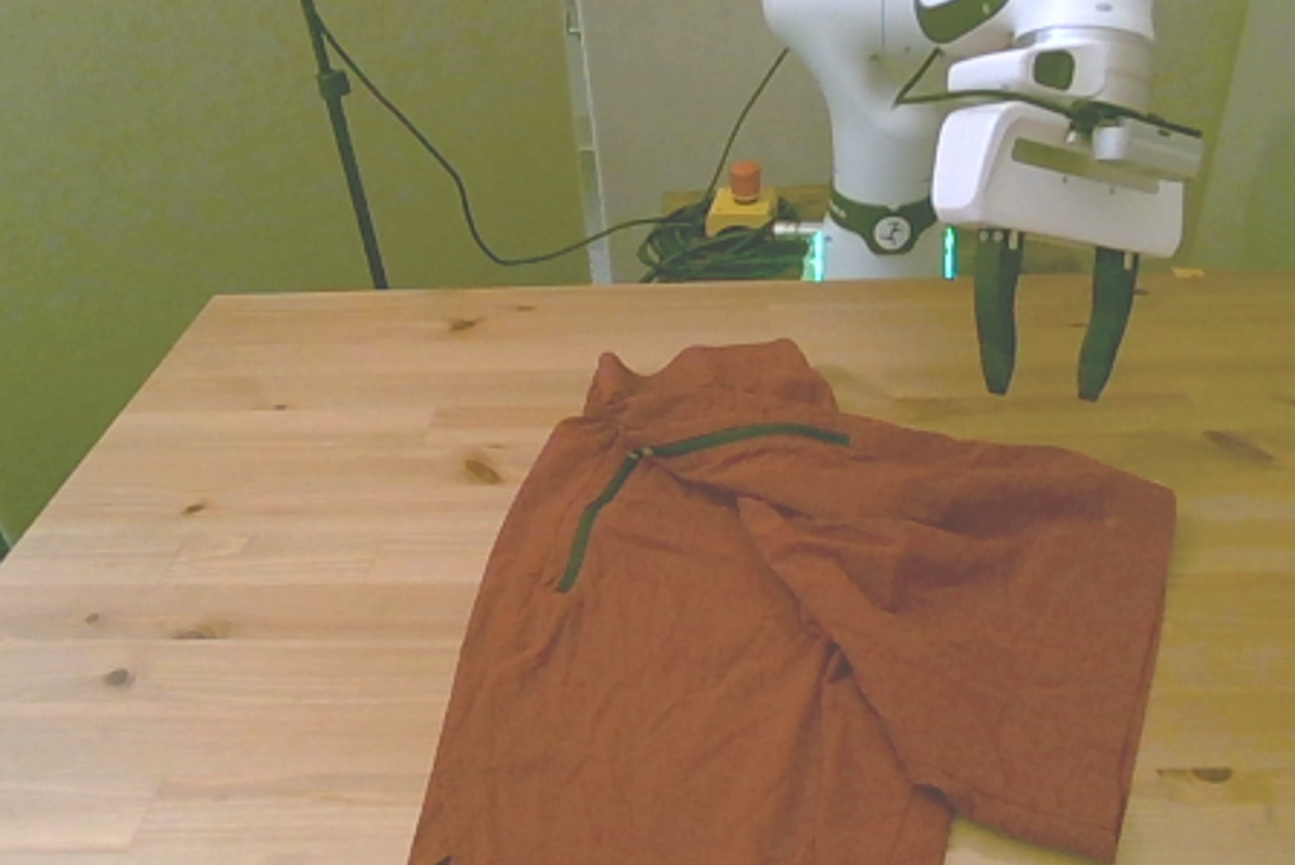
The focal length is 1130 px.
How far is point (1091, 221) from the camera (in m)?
0.71
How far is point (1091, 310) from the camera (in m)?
0.75
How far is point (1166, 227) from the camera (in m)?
0.74
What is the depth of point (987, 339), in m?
0.70
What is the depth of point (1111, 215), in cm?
71.7
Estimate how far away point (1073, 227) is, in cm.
70.2
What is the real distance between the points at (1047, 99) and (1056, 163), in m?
0.04
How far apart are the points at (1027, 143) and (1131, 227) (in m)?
0.10
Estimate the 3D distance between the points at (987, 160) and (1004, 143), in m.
0.02
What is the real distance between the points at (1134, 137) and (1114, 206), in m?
0.05
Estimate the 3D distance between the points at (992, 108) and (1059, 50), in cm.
6.1
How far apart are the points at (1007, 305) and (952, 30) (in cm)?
20.0
